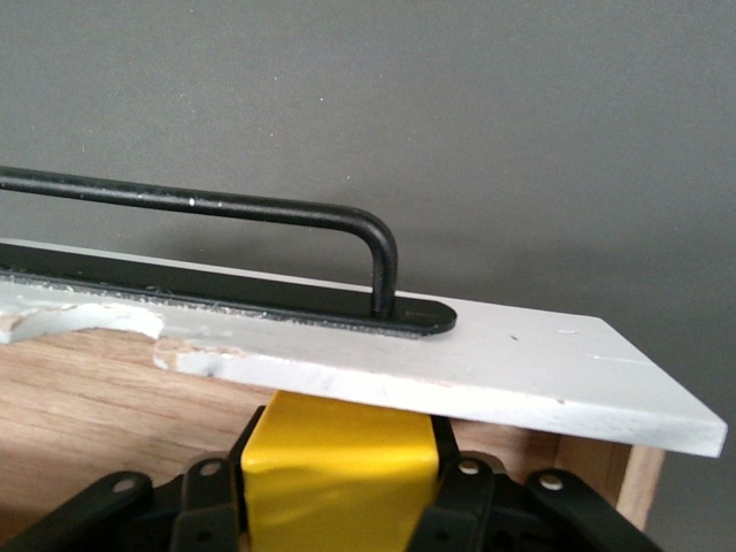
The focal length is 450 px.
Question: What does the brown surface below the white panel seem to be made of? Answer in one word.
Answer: Wood

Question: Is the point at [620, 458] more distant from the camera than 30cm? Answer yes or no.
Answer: no

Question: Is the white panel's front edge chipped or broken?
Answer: Yes, part of the white panel's front edge is broken away.

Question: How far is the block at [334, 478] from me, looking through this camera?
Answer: It's 12.0cm away.

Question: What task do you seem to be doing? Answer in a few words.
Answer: Holding a yellow block

